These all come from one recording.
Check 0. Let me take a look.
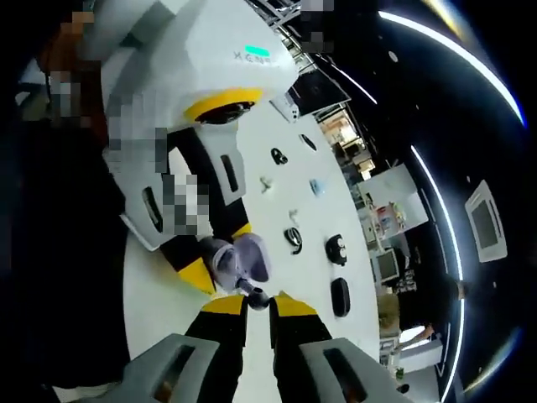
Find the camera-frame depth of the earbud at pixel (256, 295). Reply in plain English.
114 millimeters or so.
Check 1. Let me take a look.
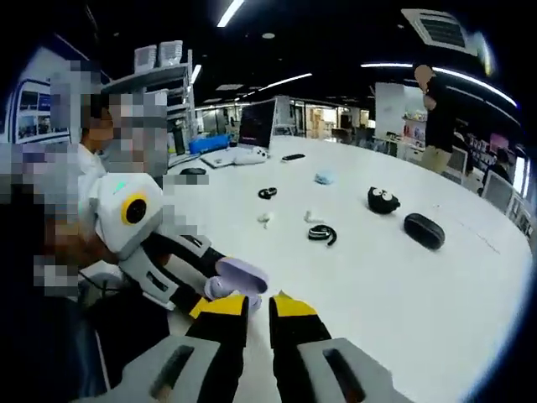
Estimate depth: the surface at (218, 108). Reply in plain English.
The surface at (218, 108) sits about 5379 millimeters away.
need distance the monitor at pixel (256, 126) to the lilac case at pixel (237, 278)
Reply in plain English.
789 millimeters or so.
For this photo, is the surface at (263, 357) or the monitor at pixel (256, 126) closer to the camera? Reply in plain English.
The surface at (263, 357).
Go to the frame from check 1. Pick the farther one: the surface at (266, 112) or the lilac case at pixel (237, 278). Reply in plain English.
The surface at (266, 112) sits farther back.
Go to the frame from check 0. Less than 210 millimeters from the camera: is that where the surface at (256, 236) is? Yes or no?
yes
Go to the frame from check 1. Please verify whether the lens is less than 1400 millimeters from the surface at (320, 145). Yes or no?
yes
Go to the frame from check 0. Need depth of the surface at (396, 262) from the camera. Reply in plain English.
Looks like 1864 millimeters.
